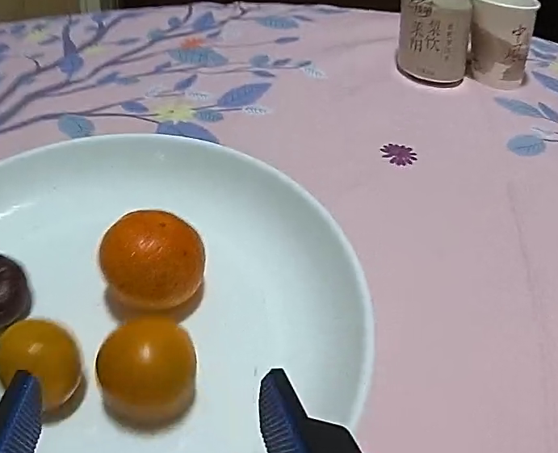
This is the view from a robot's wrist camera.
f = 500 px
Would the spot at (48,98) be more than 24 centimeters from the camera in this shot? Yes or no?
yes
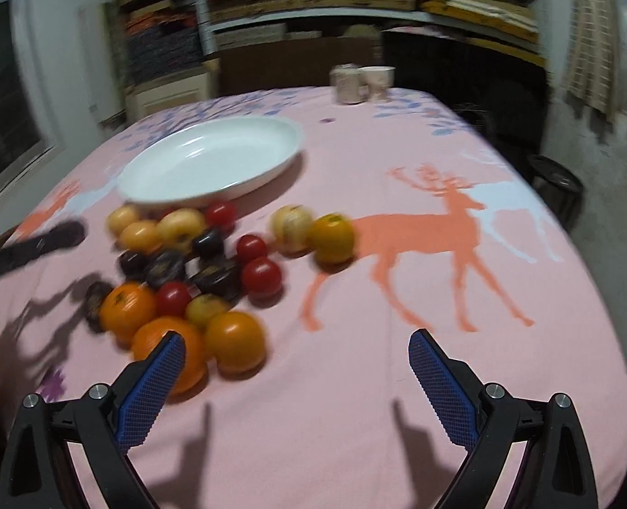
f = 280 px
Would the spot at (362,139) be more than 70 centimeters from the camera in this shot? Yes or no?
no
